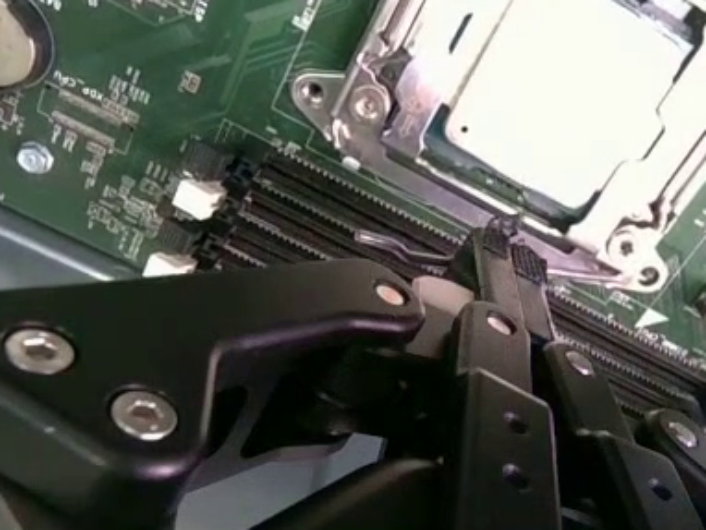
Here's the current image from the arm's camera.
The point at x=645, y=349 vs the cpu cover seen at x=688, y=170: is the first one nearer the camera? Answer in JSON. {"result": false}
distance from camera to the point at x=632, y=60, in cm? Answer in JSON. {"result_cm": 15.2}
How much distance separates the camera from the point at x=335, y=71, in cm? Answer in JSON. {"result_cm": 16.9}
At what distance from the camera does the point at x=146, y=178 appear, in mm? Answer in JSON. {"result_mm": 185}
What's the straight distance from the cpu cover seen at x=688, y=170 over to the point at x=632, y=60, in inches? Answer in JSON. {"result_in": 1.2}
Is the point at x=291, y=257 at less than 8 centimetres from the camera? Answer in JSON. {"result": false}
